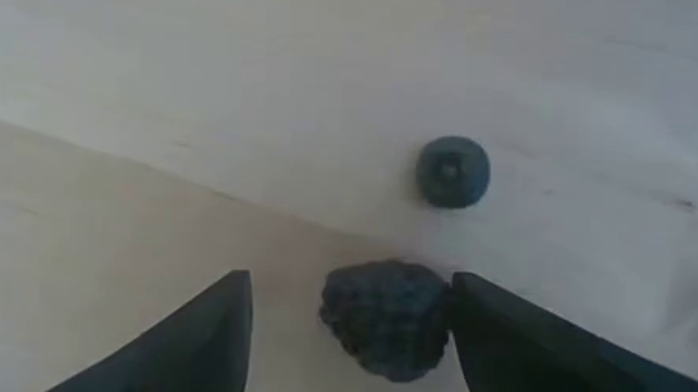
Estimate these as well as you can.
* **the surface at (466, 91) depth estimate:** 11.5 cm
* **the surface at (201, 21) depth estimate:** 11.3 cm
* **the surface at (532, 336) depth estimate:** 7.3 cm
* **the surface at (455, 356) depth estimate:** 11.0 cm
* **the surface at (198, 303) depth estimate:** 8.0 cm
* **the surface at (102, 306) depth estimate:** 10.9 cm
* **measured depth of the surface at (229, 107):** 11.2 cm
